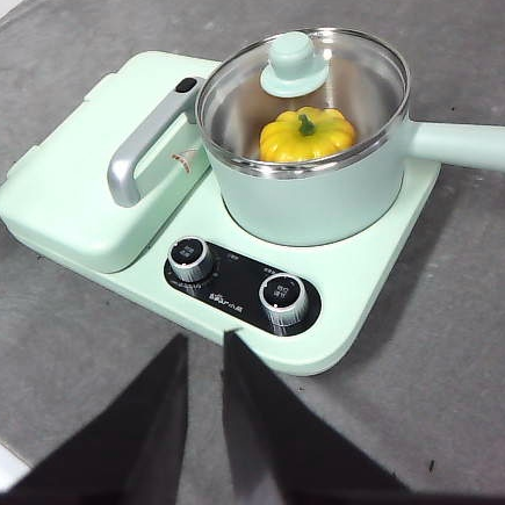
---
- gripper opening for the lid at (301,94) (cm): 10.1
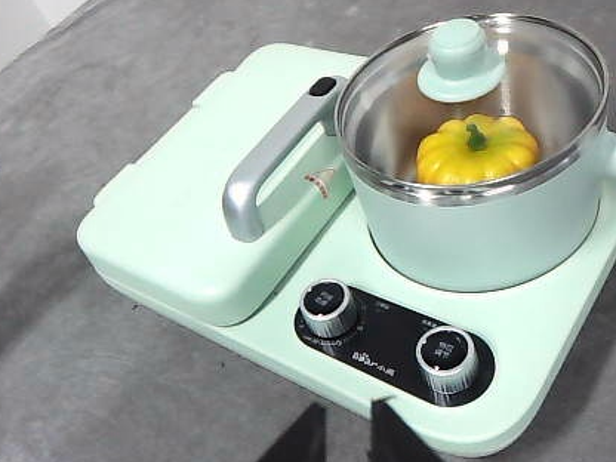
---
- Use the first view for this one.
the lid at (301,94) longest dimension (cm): 15.2
